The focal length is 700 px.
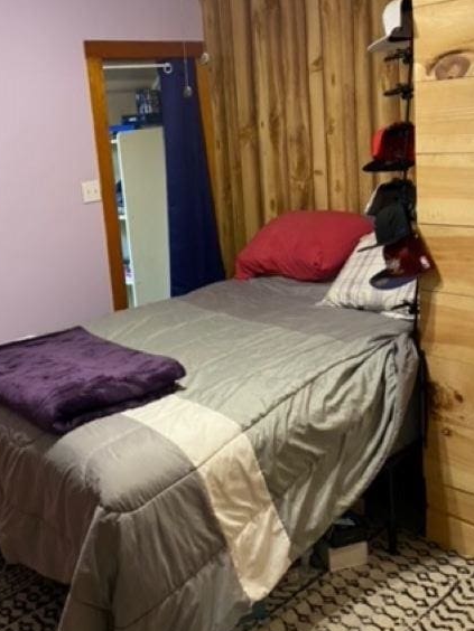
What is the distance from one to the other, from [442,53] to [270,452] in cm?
124

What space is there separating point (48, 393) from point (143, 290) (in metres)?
2.75

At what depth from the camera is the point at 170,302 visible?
3.12 meters

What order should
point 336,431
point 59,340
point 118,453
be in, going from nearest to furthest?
point 118,453, point 336,431, point 59,340

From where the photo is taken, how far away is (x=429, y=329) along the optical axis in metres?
2.29

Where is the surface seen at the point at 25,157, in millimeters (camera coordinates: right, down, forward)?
(-1040, -778, 3358)

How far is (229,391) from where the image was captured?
2111 millimetres

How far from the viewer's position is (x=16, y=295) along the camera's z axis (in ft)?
11.3

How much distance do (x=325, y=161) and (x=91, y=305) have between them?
1.47 m

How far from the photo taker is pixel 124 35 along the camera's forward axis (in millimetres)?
3667

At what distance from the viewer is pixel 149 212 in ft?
15.0

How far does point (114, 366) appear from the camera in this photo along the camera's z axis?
7.23 ft

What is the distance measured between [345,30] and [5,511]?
267cm

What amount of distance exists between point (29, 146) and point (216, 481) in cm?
220

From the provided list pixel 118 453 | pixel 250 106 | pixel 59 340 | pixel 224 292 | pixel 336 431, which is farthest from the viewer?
pixel 250 106

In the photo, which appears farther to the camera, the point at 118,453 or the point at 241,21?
the point at 241,21

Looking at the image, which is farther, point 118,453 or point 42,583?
point 42,583

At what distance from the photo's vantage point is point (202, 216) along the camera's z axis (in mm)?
4207

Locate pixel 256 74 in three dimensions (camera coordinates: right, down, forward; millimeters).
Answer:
(107, -1338, 3820)

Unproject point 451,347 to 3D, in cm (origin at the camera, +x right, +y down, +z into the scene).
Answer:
(67, 10, 225)

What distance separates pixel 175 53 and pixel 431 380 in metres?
2.53

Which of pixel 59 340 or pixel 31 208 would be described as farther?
pixel 31 208

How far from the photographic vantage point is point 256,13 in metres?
3.71
